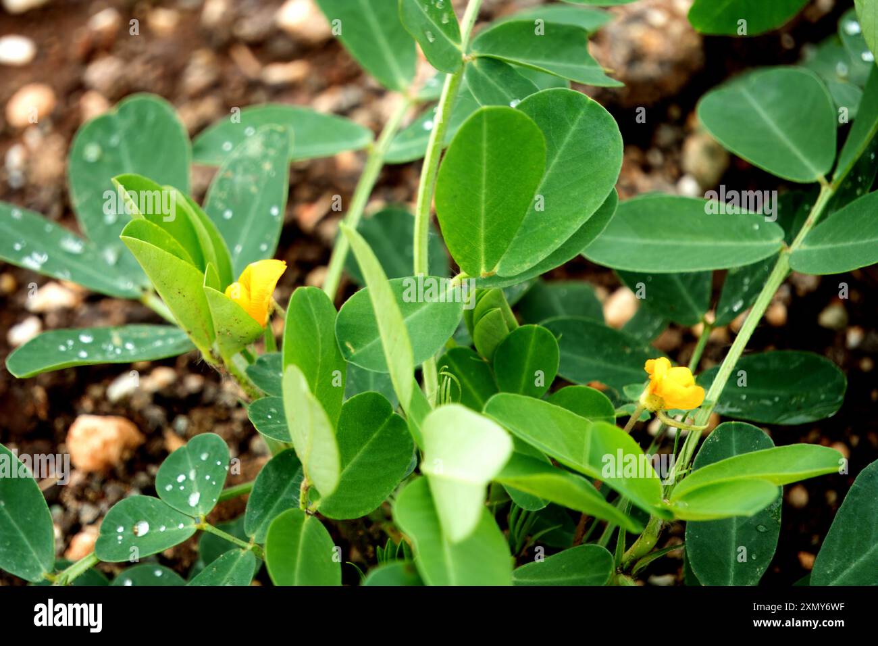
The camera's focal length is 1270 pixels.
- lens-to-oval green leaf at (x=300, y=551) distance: 23 cm.
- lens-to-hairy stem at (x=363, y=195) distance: 30 cm.
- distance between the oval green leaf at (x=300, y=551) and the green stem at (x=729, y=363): 9 cm.
